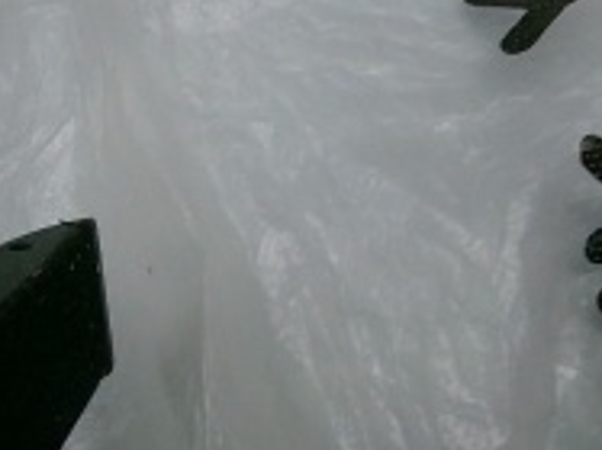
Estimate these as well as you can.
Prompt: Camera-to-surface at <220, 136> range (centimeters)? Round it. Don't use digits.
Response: thirteen centimetres

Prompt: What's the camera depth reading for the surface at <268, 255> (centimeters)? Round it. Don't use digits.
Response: twelve centimetres

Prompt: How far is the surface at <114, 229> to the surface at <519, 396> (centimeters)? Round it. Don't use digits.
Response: seven centimetres

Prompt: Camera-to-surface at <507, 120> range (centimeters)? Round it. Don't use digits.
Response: thirteen centimetres

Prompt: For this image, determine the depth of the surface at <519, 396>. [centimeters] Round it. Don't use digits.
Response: eleven centimetres

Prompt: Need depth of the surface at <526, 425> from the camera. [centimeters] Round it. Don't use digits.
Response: ten centimetres

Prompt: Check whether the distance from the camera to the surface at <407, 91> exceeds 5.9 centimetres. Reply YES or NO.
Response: YES

